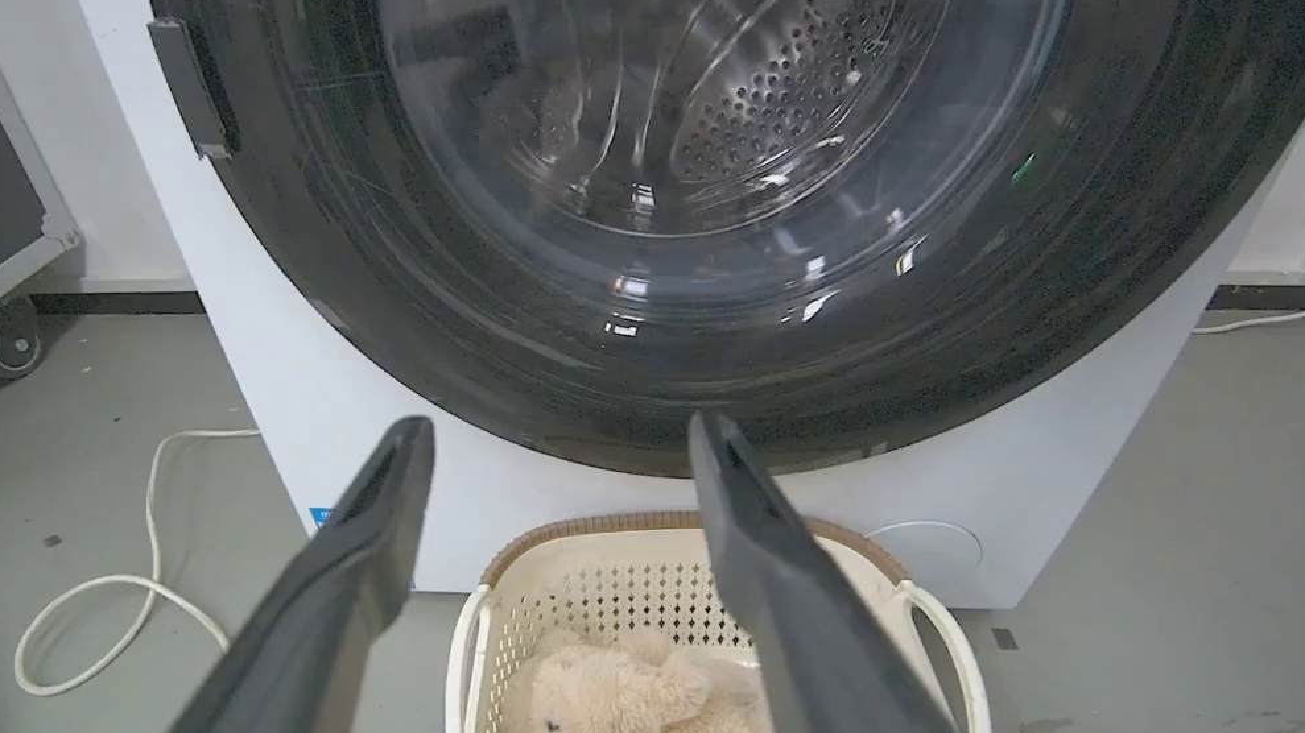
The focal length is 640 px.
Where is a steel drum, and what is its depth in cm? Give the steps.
Position in the image: (781, 123)
Edge pixels: (492, 88), (907, 88)
Apparent size = 907 - 492 = 415 px
Actual size ≈ 22.1 cm
Depth = focal length * actual size / apparent size = 640 * 22.1 / 415 = 34.1 cm
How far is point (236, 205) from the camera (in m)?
0.326
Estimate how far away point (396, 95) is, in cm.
32.4
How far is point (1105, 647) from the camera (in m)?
0.549
